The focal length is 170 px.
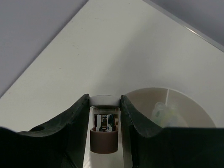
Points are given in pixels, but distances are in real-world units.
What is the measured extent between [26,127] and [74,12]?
0.23 m

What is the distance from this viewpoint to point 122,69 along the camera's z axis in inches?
11.82

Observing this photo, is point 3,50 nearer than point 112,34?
Yes

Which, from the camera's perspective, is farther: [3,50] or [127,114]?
[3,50]

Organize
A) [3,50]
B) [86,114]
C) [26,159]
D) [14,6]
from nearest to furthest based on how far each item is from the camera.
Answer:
[26,159] → [86,114] → [14,6] → [3,50]

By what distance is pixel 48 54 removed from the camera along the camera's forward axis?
0.31 m

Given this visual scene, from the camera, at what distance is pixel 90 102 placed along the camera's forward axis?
0.14m

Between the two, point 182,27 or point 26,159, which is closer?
point 26,159

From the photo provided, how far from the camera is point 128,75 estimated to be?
0.978ft

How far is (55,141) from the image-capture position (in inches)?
2.63

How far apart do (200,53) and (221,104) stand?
97 millimetres

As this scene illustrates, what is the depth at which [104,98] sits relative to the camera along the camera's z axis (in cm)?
13.4

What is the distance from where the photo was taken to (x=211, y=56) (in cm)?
30.4

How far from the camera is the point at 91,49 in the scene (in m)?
0.31

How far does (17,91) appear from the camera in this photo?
0.29 meters

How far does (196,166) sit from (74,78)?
28.1 cm

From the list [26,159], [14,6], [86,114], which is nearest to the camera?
[26,159]

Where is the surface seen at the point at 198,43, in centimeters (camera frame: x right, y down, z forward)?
(16.4, -7.6, 31.0)

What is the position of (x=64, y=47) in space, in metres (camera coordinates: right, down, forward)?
(-0.089, -0.069, 0.310)

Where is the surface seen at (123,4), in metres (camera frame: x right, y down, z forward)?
(0.024, -0.161, 0.329)

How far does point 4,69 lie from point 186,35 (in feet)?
1.07

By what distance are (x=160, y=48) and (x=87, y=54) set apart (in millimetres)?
136

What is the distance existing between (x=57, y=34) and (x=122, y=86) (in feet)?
0.54
